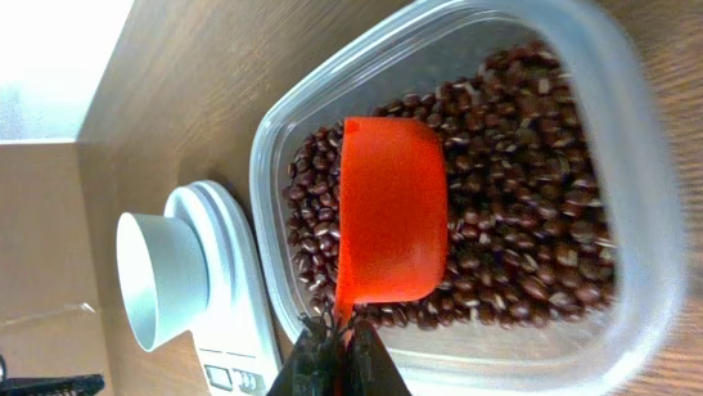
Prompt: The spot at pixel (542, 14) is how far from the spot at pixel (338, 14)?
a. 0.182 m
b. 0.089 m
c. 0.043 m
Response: a

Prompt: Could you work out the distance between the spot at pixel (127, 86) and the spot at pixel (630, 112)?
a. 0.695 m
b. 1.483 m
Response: a

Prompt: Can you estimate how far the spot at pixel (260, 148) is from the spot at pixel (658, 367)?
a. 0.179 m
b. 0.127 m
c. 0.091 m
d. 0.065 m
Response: a

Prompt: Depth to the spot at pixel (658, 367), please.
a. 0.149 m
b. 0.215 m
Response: a

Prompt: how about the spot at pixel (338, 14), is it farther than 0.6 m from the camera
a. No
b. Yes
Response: a

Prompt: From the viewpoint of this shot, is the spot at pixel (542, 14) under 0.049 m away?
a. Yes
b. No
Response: b

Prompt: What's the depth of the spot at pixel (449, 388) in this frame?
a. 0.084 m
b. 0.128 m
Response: b

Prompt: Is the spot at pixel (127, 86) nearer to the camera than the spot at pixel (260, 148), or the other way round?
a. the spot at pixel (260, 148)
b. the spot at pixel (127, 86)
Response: a

